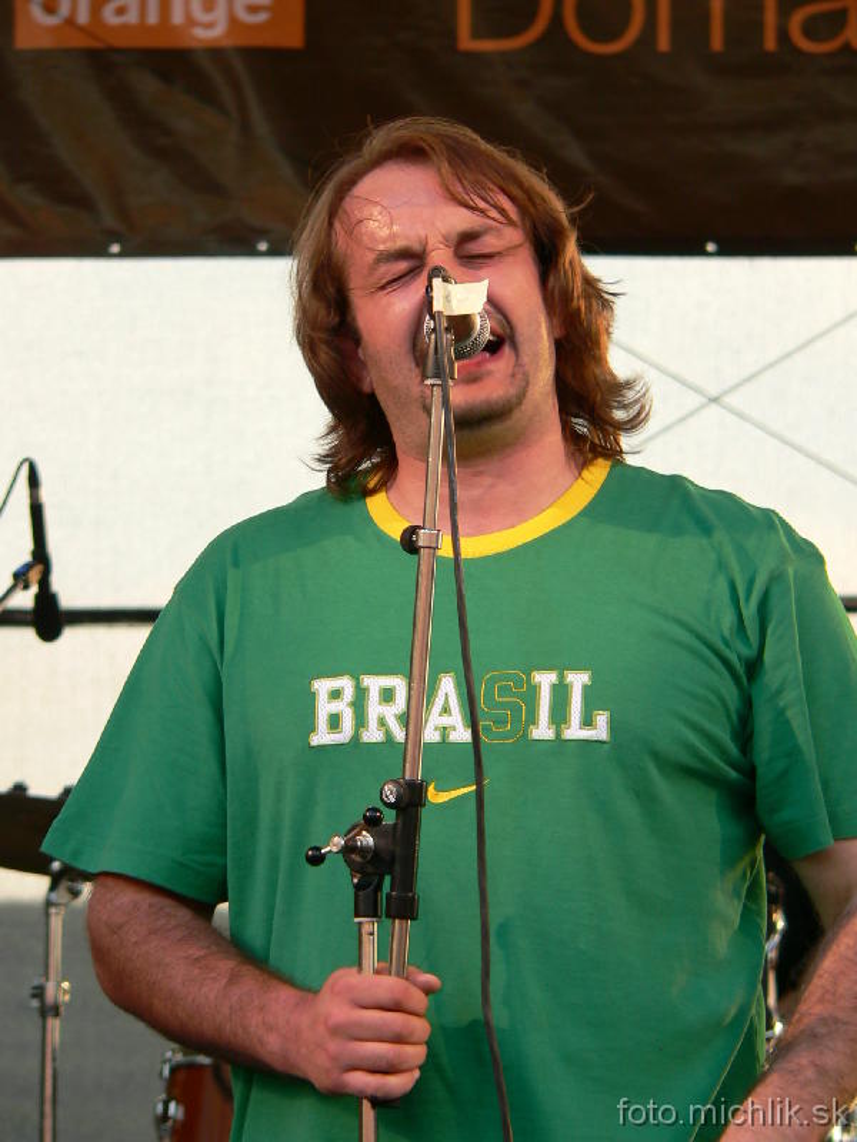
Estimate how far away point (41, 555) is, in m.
10.78
